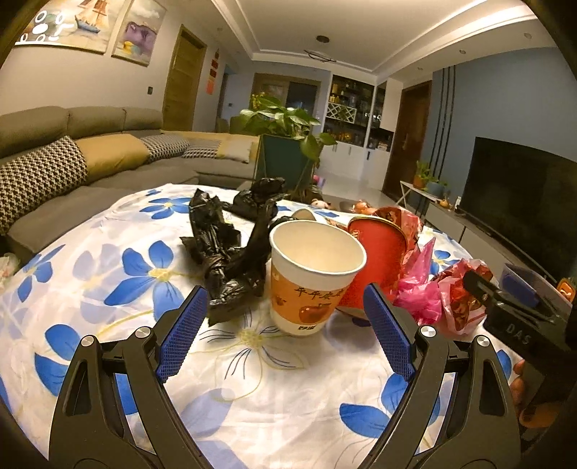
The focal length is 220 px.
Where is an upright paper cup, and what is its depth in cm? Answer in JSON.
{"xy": [311, 277], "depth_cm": 13.0}
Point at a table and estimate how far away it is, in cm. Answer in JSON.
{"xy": [252, 414], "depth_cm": 10.0}
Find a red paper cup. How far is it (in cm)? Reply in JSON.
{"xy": [379, 260], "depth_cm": 17.6}
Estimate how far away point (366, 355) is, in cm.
15.6
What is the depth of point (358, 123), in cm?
431.0
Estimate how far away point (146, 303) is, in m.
0.149
